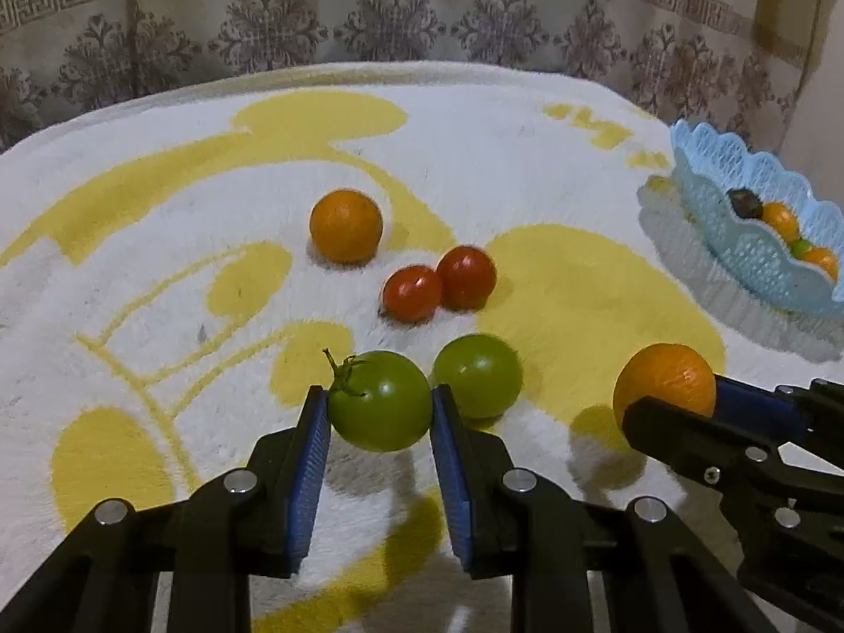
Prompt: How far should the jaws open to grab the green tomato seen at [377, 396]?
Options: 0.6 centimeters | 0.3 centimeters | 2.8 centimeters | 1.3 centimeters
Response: 2.8 centimeters

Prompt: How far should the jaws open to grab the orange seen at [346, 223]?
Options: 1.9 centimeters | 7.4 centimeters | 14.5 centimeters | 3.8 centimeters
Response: 3.8 centimeters

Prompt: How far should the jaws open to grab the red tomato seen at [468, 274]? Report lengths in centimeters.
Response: 2.7 centimeters

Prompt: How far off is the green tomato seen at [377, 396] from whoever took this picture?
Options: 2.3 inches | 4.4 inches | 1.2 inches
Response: 4.4 inches

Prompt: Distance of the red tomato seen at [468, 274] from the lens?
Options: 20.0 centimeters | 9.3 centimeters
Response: 20.0 centimeters

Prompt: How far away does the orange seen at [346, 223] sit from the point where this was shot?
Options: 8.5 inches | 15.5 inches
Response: 8.5 inches

